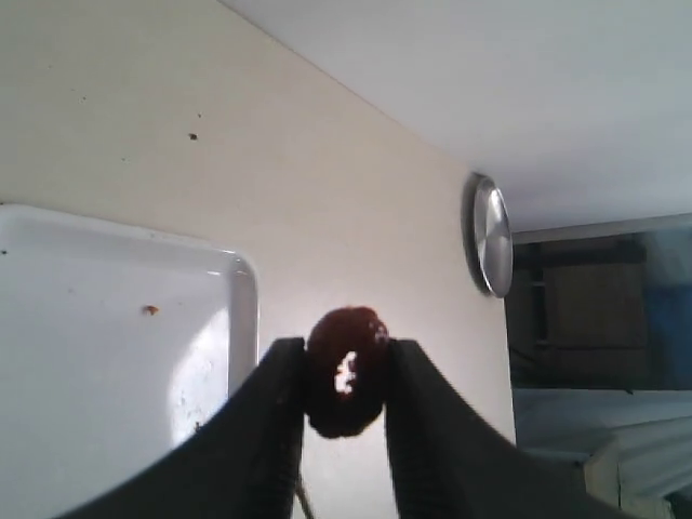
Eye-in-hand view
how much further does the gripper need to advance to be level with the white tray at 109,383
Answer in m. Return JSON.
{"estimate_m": 0.133}
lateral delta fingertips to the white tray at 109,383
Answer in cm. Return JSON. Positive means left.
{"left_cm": 12.3}
